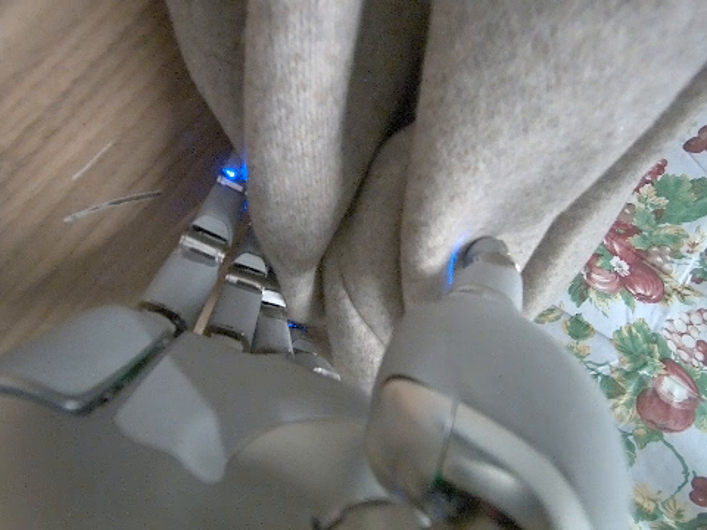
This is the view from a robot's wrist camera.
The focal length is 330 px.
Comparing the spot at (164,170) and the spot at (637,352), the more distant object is the spot at (637,352).
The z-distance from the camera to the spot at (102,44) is 97 mm.
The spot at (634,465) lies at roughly 467 mm from the camera.
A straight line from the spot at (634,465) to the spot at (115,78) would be 658 mm long.
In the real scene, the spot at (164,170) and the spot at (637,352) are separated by 598 mm, point to point.
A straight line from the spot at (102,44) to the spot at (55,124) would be 28 mm long.
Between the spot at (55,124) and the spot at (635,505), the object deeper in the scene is the spot at (635,505).
